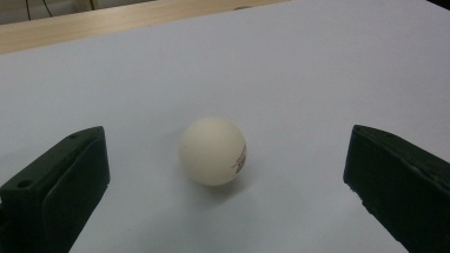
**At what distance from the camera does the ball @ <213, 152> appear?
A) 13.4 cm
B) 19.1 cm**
A)

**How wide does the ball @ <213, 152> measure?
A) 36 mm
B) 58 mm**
A)

